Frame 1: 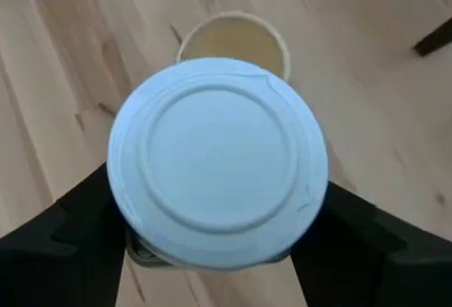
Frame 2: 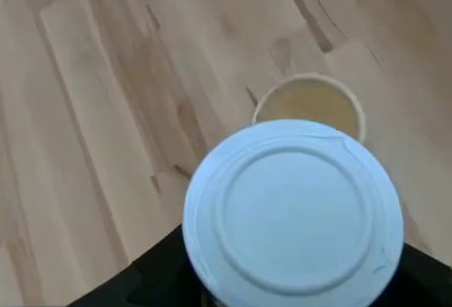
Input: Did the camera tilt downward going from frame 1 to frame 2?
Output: No
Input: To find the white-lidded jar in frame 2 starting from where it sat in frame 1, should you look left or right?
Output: Right
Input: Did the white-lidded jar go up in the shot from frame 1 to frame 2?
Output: No
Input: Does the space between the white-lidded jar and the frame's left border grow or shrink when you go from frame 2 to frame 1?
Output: Shrink
